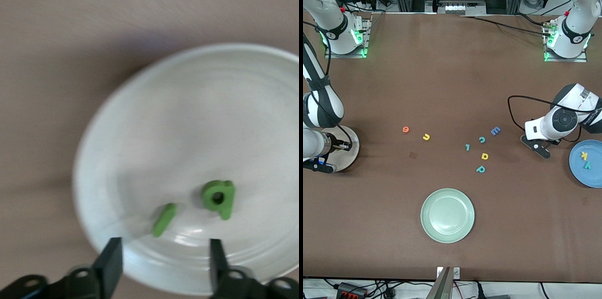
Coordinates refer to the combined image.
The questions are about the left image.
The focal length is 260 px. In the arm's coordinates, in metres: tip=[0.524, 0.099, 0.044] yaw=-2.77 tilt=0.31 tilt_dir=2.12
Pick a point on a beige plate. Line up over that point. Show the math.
Beige plate: at (288, 118)
Spot straight below the gripper: (166, 213)
Error right in the picture ≈ 0.087 m
Error up in the picture ≈ 0.074 m
Picture right, in the arm's axes = (cos(yaw), sin(yaw)) = (cos(-2.77), sin(-2.77)) = (-0.932, -0.363)
Picture up, in the arm's axes = (-sin(yaw), cos(yaw)) = (0.363, -0.932)
Move = error right × picture right + error up × picture up = 0.087 × (-0.932, -0.363) + 0.074 × (0.363, -0.932) = (-0.054, -0.101) m
Goal = tip + move = (0.524, 0.099) + (-0.054, -0.101) = (0.470, -0.002) m
Distance to move = √((-0.054)² + (-0.101)²) = 0.115 m
Lined up already (within 0.02 m)? 0.115 ≥ 0.02, so no
